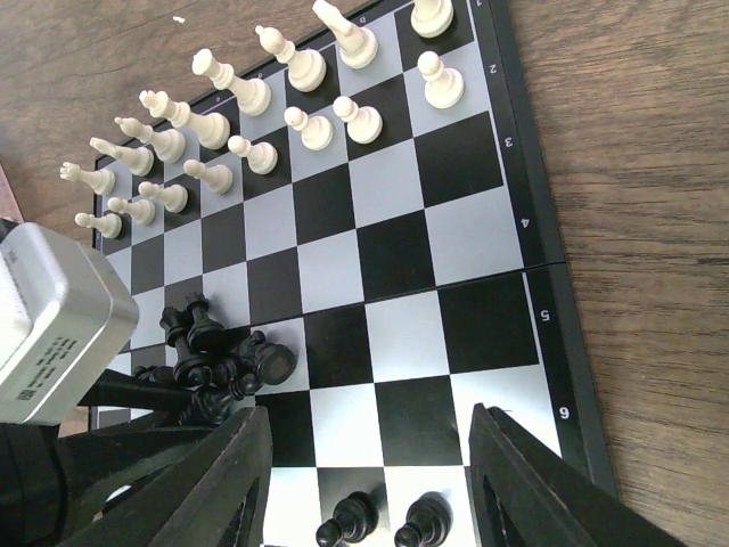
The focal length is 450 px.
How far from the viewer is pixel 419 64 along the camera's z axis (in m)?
0.16

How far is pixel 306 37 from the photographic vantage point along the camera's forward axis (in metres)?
0.22

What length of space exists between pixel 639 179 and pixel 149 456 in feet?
0.66

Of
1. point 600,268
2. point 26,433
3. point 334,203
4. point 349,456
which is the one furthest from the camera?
point 334,203

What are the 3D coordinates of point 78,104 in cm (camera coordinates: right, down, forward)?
(-23.8, -14.1, 36.8)

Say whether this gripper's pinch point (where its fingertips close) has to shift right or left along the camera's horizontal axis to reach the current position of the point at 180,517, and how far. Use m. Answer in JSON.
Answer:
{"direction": "left", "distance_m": 0.025}

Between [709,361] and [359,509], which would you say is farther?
[359,509]

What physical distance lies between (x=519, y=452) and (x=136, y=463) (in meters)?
0.14

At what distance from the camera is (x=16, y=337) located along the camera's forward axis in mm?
104

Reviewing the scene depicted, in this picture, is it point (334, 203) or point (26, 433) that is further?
point (334, 203)

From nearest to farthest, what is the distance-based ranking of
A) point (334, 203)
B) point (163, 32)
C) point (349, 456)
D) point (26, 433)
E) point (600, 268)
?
point (26, 433) < point (600, 268) < point (349, 456) < point (334, 203) < point (163, 32)

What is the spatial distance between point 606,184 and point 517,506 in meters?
0.13

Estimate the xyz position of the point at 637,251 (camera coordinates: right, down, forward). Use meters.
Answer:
(0.095, -0.008, 0.152)

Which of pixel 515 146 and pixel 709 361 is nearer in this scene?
pixel 709 361

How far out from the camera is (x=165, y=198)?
0.24m

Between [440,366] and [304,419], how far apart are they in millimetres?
66

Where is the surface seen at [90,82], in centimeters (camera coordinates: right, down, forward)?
(-22.4, -15.7, 36.2)

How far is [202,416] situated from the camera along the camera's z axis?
20.2 centimetres

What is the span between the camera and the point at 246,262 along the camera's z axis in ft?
0.72

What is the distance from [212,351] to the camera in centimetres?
21.7

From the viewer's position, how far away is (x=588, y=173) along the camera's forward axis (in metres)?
0.16

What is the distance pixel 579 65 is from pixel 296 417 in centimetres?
18.3

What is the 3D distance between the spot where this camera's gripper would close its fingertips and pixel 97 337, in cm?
7.3

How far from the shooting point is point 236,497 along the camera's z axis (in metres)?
0.08

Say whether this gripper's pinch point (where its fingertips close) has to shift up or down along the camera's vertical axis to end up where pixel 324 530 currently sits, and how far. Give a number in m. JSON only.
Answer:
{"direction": "down", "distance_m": 0.055}

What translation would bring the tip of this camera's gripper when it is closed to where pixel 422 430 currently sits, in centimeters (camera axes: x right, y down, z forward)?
(2.0, 2.3, 6.9)

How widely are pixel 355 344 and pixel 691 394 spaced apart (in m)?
0.12
